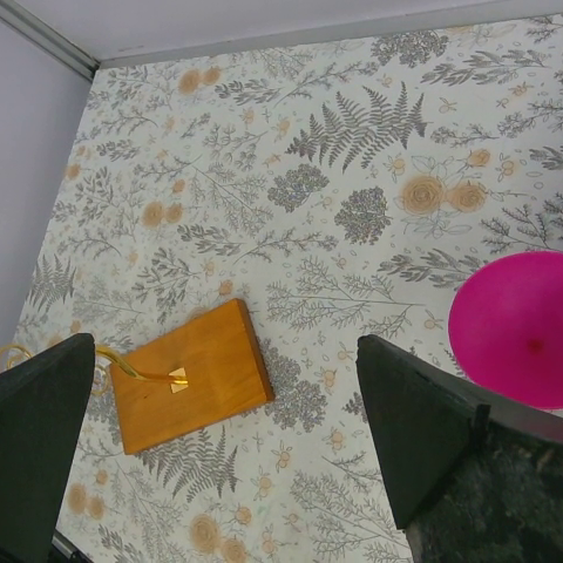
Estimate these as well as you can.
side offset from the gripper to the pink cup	right by 18.1 centimetres
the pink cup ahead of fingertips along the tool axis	8.6 centimetres
